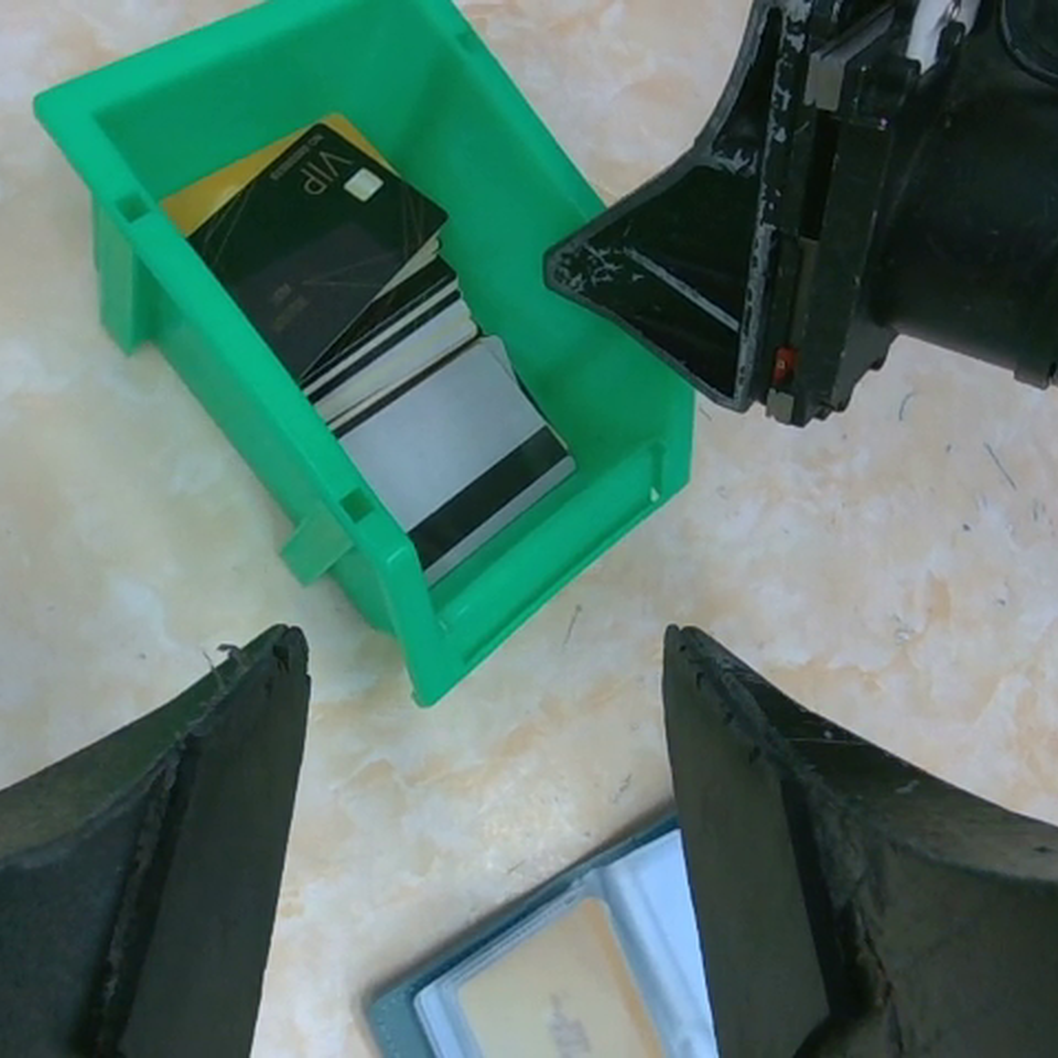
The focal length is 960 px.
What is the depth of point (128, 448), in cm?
29.0
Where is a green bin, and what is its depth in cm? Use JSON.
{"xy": [166, 115], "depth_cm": 24.5}
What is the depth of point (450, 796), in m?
0.301
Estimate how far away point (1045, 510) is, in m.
0.423
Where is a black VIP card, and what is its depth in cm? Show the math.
Location: (314, 236)
Edges: (249, 185), (373, 298)
Apparent span = √((373 - 249)² + (298 - 185)²) = 168 px
Real span ≈ 5.1 cm
Depth = focal length · real span / apparent span = 960 · 5.1 / 168 = 29.1 cm
